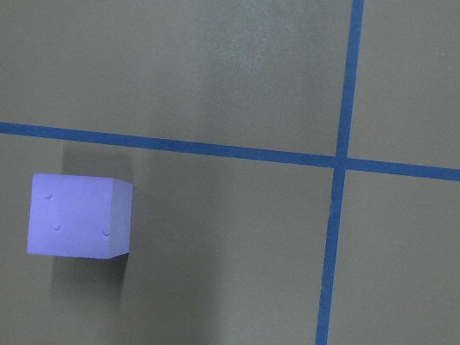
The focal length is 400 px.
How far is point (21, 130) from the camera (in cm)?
35.9
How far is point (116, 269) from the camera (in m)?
0.351
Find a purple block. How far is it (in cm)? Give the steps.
Position in the image: (80, 214)
Edges: (30, 213), (130, 219)
Apparent span = sqrt((130 - 30)^2 + (219 - 213)^2) = 100 px
True span ≈ 7.8 cm
Distance from the camera = focal length * true span / apparent span = 400 * 7.8 / 100 = 31.2 cm
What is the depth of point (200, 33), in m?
0.354
